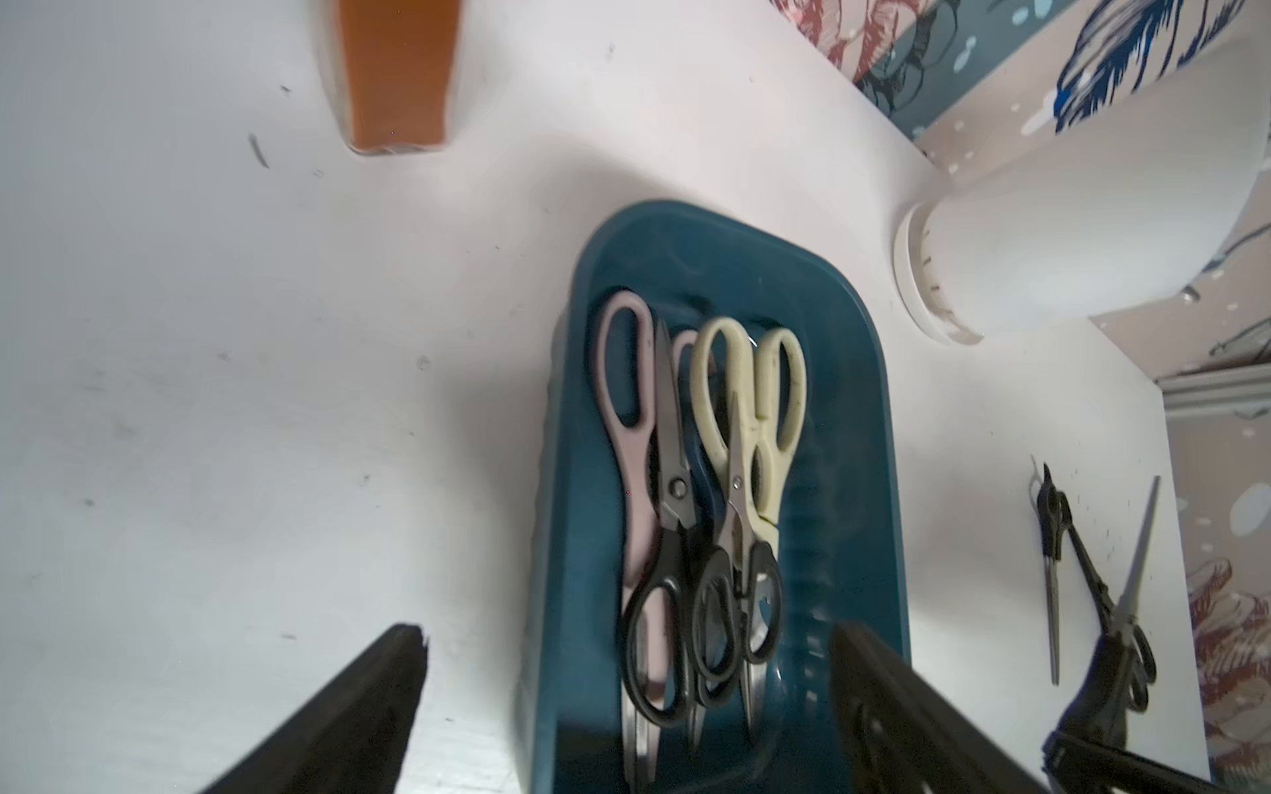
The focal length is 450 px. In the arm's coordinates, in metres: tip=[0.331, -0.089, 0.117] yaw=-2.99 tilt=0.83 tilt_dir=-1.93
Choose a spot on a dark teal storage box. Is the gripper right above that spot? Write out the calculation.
Dark teal storage box: pixel (699, 263)
Going straight down, the gripper lands at: (561, 602)
Gap right in the picture ≈ 0.072 m
Gap up in the picture ≈ 0.130 m
Picture right, in the arm's axes = (cos(yaw), sin(yaw)) = (cos(-2.99), sin(-2.99)) = (-0.989, -0.151)
Picture up, in the arm's axes = (-sin(yaw), cos(yaw)) = (0.151, -0.989)
Move = gap right × picture right + gap up × picture up = 0.072 × (-0.989, -0.151) + 0.130 × (0.151, -0.989) = (-0.052, -0.139) m
Goal = tip + move = (0.331, -0.089) + (-0.052, -0.139) = (0.279, -0.228) m
Length of the move = √((-0.052)² + (-0.139)²) = 0.148 m
Lined up (within 0.02 m)? 0.148 ≥ 0.02, so no
